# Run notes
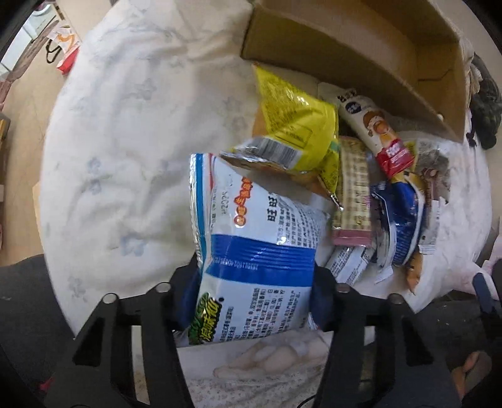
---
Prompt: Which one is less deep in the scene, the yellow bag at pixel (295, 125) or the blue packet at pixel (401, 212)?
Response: the yellow bag

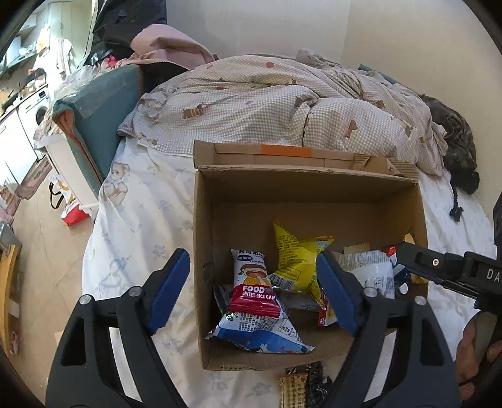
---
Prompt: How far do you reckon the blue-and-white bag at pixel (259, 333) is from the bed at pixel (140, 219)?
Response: 27.2 cm

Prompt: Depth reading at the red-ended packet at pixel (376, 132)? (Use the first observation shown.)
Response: 13.5 cm

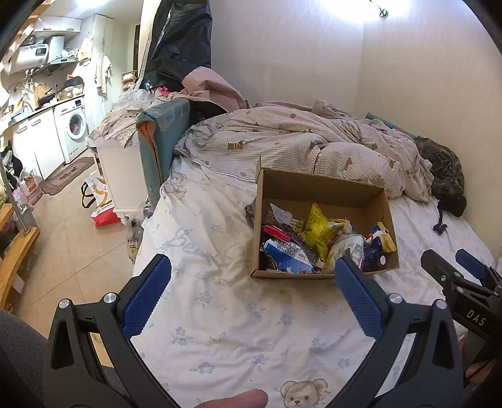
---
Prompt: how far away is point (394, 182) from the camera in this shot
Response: 53.4 cm

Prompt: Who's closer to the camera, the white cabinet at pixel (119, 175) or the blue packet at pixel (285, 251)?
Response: the blue packet

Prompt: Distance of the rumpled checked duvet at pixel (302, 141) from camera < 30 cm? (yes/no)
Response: no

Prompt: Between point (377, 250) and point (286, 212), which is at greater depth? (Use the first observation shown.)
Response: point (377, 250)

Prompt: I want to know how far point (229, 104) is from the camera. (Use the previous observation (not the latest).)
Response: 47.3 cm

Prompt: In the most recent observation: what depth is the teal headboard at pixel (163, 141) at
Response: 51.9 cm

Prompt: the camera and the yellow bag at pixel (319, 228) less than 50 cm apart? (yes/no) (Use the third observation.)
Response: yes

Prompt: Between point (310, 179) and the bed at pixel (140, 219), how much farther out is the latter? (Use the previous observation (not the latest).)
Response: 11.5 cm

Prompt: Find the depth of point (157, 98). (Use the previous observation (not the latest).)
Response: 53.7 cm

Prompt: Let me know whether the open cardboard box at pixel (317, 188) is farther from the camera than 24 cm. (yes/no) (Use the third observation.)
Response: yes

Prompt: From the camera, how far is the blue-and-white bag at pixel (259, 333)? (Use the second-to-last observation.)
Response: 14.9 cm

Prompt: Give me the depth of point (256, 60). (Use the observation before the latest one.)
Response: 48.7 cm

